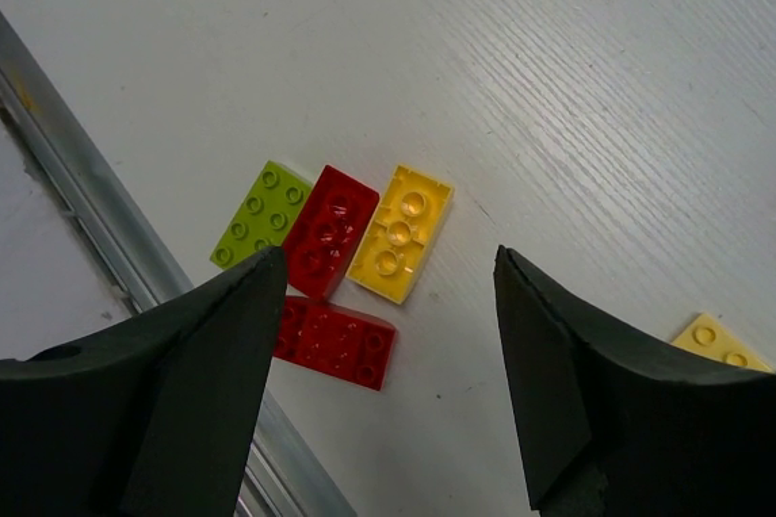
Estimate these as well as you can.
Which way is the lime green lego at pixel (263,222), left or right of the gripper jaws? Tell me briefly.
My answer: left.
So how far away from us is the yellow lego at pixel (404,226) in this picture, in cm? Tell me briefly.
Looks like 26.9 cm.
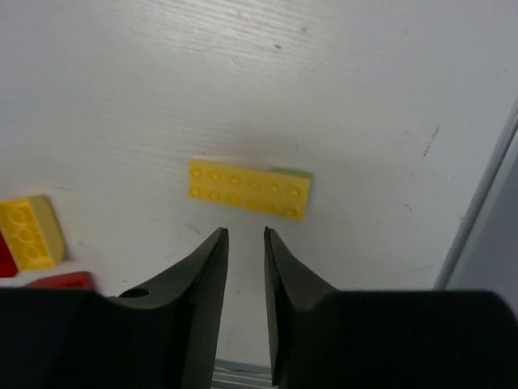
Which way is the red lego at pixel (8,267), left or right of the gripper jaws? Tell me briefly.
My answer: left.
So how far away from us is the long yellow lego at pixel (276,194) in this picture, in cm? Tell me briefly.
Looks like 23.5 cm.
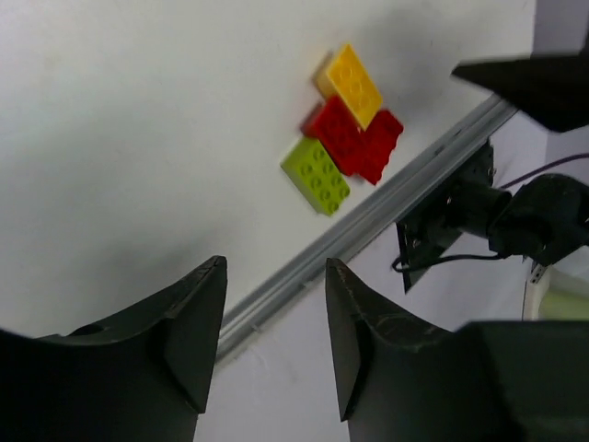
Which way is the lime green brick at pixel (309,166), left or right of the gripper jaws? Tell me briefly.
My answer: right.
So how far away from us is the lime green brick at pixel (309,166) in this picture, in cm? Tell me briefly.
Looks like 28.1 cm.
